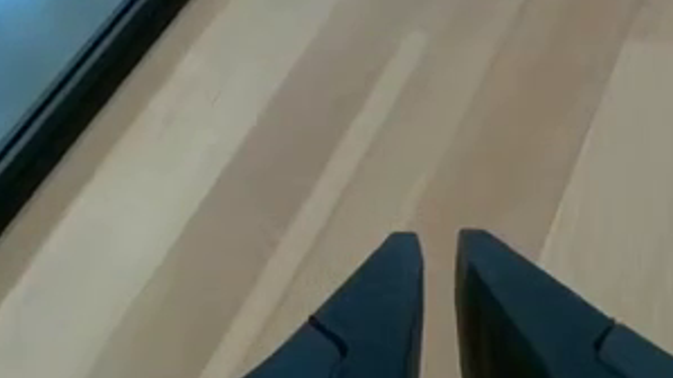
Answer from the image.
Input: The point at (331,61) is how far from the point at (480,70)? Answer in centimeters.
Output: 7.2 cm
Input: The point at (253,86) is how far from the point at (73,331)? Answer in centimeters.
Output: 13.0 cm
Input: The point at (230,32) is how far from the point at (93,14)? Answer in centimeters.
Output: 206.4 cm
